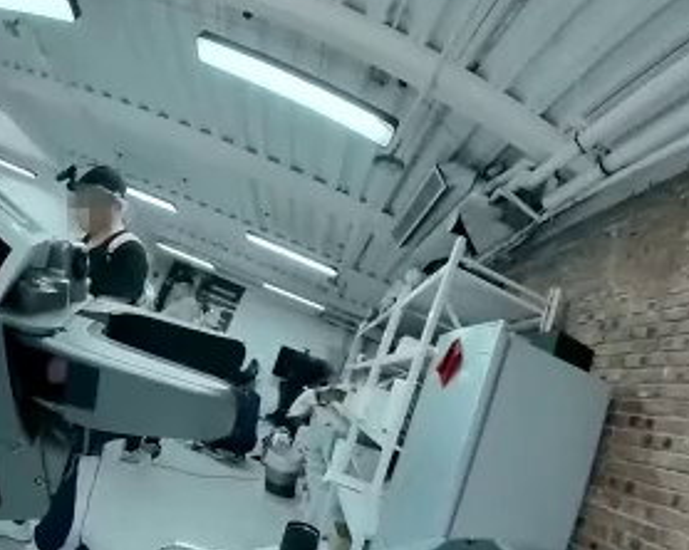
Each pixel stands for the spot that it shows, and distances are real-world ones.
**Based on this photo, what's the distance between the spot at x=477, y=196 and the spot at x=298, y=221?**
Straight line: 274 cm.

**Based on this photo, what's the distance between the spot at x=477, y=239 and the spot at x=226, y=216?**
Straight line: 368 cm.

**Based on this photo, what's the distance between the spot at x=360, y=179 and the spot at x=244, y=177?**
Straight line: 148 cm.

**Hey, which is nearer the camera, the spot at x=477, y=196 or the spot at x=298, y=221?**
The spot at x=477, y=196, it seems.

